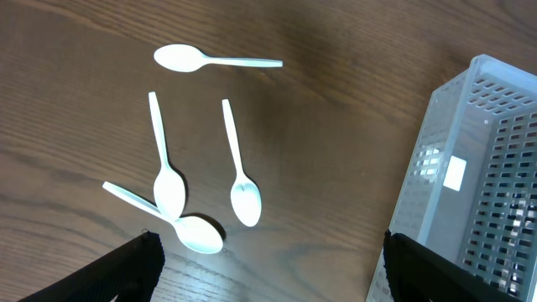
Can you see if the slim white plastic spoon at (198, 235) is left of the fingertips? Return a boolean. true
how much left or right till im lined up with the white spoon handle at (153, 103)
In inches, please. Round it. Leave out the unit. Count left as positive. 6
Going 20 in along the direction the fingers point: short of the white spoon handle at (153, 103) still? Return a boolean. false
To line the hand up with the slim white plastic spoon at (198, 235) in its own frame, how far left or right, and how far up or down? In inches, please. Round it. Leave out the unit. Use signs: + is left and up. 4, -7
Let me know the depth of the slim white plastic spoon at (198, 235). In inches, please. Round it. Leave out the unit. 13
